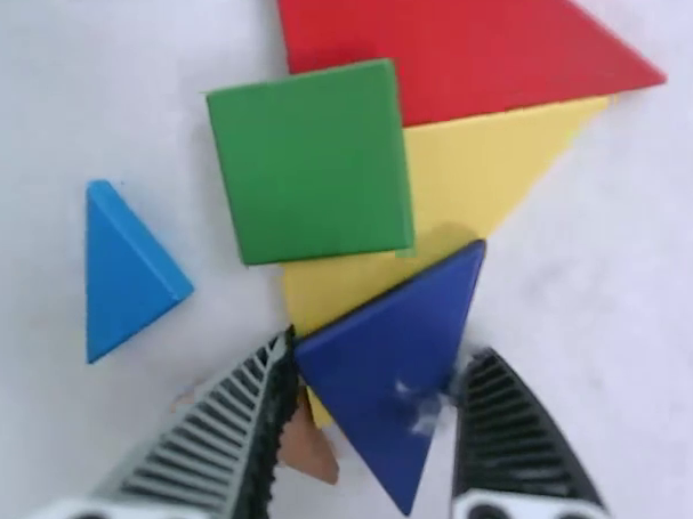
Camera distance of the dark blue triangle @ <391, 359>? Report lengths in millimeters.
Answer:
114 mm
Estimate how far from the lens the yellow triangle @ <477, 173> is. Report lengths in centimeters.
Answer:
10.2 cm
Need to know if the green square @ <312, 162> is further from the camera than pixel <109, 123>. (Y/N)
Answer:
N
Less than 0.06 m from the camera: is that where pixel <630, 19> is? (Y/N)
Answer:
N
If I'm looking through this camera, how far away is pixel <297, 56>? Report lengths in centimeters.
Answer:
9.9 cm
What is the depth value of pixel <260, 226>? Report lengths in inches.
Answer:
3.9 in
